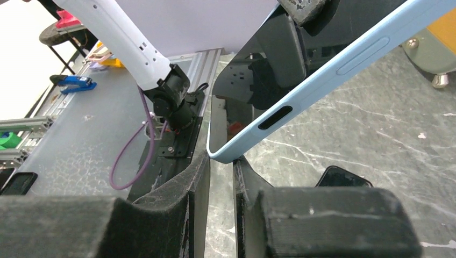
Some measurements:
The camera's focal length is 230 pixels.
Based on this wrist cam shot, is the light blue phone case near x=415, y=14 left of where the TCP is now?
no

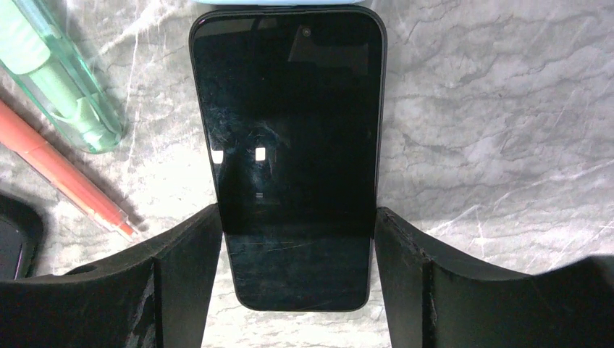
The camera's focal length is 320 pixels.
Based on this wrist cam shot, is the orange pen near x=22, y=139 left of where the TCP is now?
yes

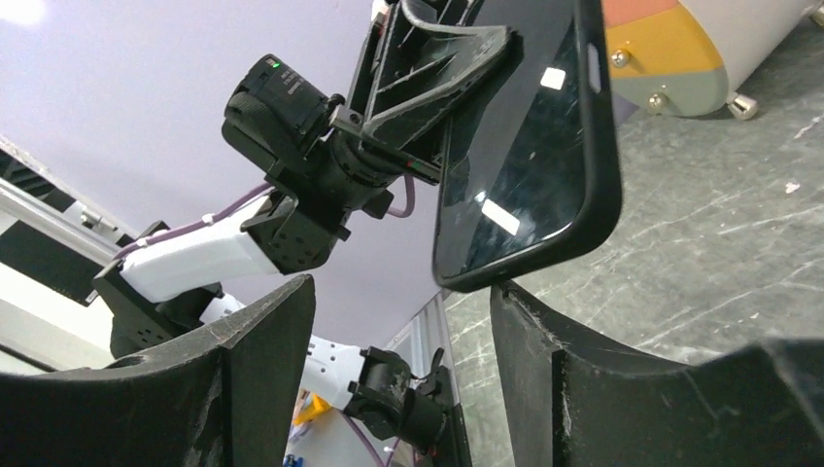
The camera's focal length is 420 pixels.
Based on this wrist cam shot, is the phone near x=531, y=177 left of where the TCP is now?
no

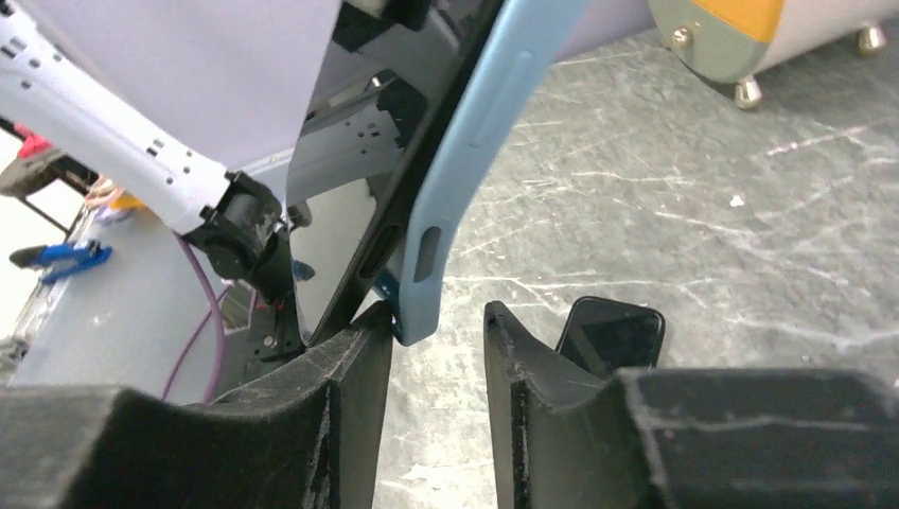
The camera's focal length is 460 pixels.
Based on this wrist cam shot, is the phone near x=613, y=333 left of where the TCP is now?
no

